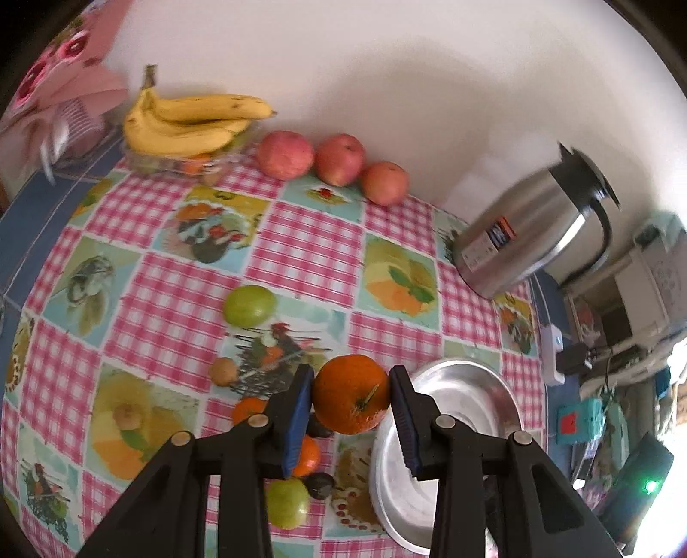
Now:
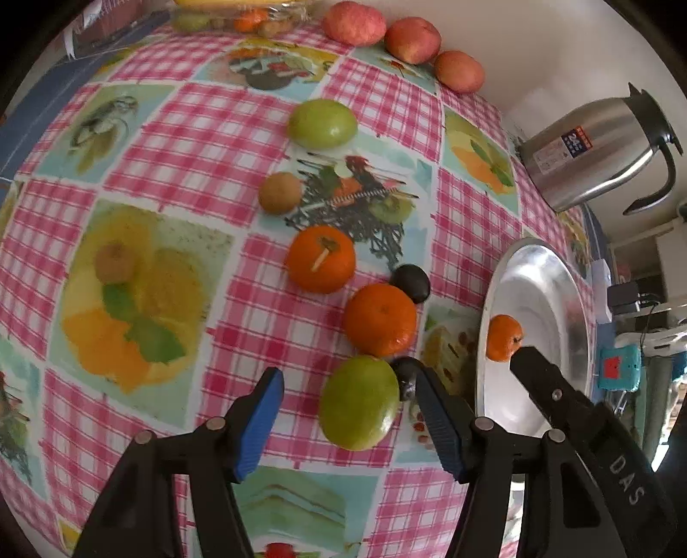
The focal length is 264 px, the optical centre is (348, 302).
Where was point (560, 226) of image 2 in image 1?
[496, 313]
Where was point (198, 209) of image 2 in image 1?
[174, 380]
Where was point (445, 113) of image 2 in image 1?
[366, 243]
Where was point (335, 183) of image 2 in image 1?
[263, 353]
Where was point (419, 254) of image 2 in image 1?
hidden
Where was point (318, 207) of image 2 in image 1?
[252, 375]
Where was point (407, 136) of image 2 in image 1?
[324, 289]
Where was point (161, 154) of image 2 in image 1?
[140, 330]
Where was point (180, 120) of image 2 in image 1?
[148, 296]
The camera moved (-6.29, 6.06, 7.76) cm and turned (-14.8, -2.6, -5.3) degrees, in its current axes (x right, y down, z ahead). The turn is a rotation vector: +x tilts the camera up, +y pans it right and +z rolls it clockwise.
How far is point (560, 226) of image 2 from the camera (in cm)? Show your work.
Same point in image 1: (496, 313)
Lens distortion: too large to triangulate
Estimated depth ≈ 29.5 cm
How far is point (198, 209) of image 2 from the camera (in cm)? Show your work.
Same point in image 1: (174, 380)
Lens distortion: too large to triangulate
Estimated depth ≈ 13.6 cm
